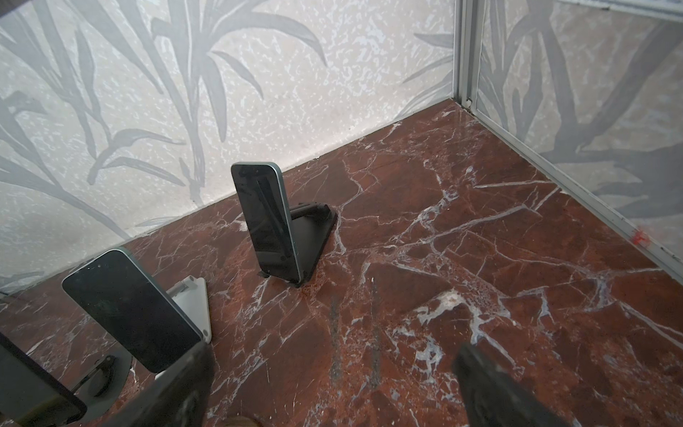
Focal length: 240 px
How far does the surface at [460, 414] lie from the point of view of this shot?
21 cm, roughly.
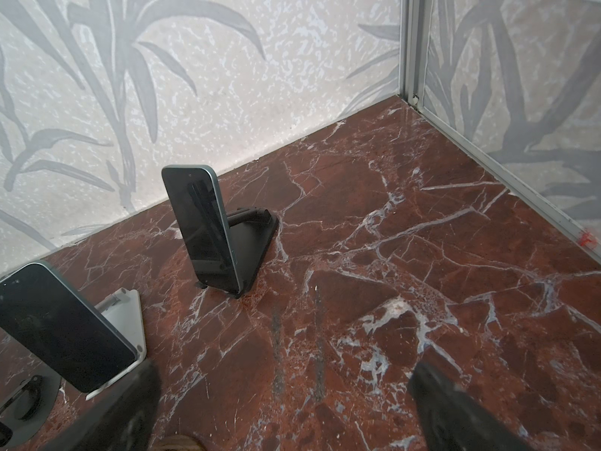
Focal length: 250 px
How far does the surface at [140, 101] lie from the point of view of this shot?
40 cm, roughly.
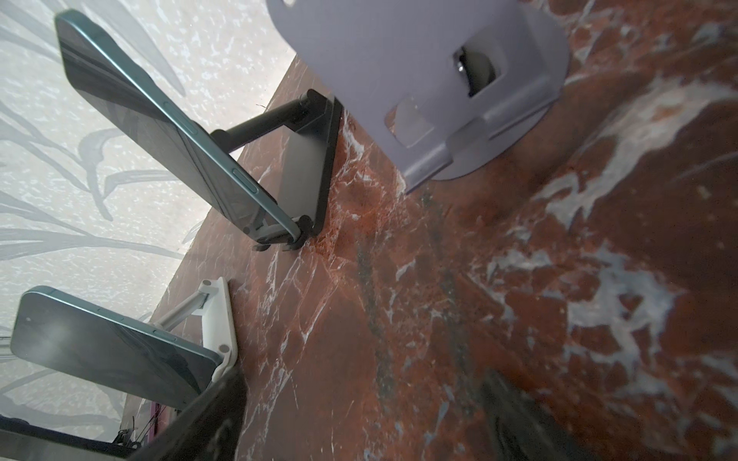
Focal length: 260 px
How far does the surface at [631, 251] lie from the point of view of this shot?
8 cm, roughly.
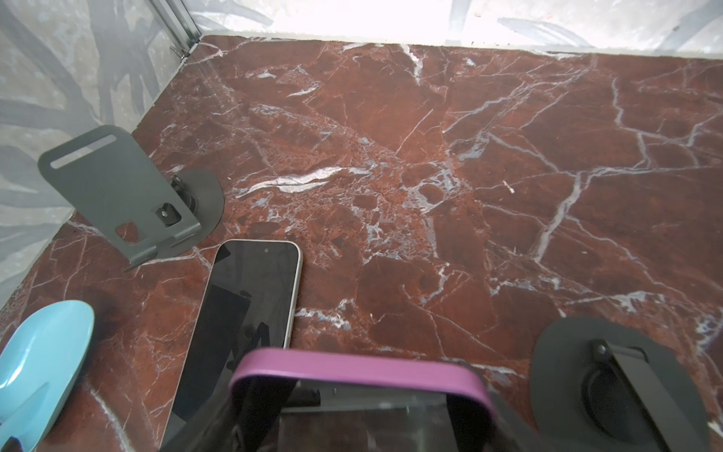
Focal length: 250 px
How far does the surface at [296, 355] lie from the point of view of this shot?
7 cm, roughly.
